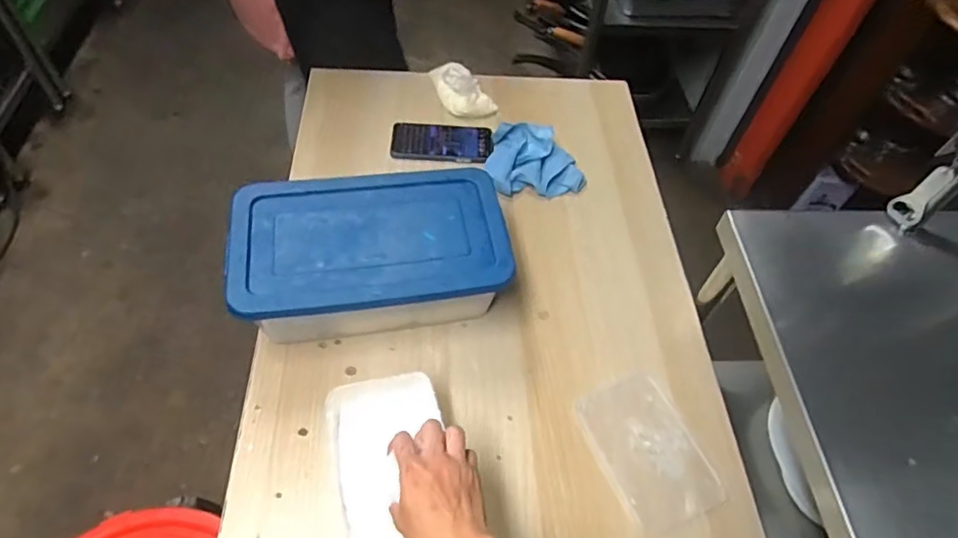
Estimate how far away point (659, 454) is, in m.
0.675
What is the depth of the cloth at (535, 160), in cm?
92.0
